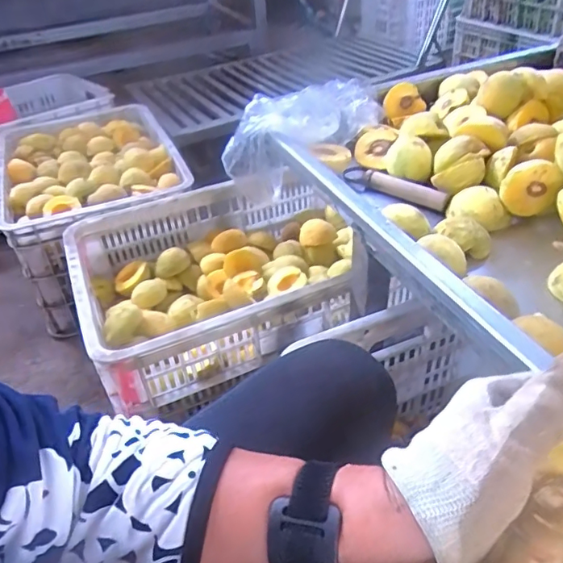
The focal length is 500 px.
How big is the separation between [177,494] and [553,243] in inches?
18.43

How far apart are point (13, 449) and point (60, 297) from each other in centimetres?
83.4

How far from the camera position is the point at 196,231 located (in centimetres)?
99.0

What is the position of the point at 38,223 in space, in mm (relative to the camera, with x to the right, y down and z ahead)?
(-444, -107, 920)

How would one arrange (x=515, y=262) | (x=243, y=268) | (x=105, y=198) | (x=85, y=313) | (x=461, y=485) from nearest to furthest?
(x=461, y=485)
(x=515, y=262)
(x=85, y=313)
(x=243, y=268)
(x=105, y=198)

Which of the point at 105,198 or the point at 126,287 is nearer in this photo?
the point at 126,287

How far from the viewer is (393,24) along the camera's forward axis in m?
2.29

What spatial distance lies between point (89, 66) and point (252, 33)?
83.9cm

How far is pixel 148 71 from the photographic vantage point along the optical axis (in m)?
2.59

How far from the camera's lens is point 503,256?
21.01 inches

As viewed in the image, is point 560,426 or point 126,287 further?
point 126,287

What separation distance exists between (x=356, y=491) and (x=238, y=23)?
265.9 centimetres

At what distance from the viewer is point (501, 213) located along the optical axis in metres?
0.56

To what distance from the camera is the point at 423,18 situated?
2.20 meters

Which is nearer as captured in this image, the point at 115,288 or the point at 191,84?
the point at 115,288

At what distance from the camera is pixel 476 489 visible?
22.0 cm

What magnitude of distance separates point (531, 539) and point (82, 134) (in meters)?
1.36

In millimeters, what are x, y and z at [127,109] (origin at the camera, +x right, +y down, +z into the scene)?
(-435, -487, 1425)

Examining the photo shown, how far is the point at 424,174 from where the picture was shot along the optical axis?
0.64 meters

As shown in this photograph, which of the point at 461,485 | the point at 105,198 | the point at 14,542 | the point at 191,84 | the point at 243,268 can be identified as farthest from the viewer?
the point at 191,84

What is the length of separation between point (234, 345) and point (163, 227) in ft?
1.14

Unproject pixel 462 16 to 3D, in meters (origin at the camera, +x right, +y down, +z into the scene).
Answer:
(0.643, -0.941, 1.788)

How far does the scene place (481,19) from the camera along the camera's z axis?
1.72 metres
